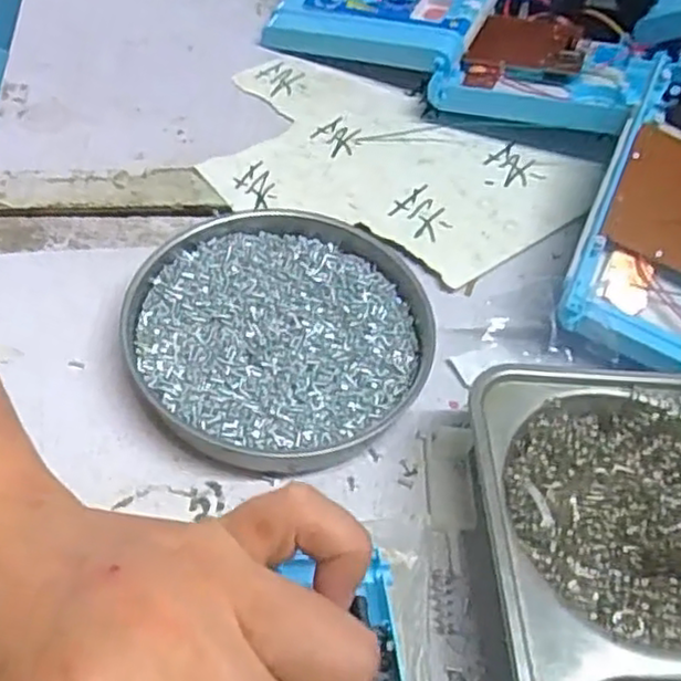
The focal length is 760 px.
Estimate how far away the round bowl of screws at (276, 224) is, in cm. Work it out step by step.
Edge pixels: (119, 341), (436, 341)
Actual size ~ 14.8 cm
Apparent size = 436 - 119 = 317 px
Depth = focal length * actual size / apparent size = 760 * 14.8 / 317 = 35.5 cm
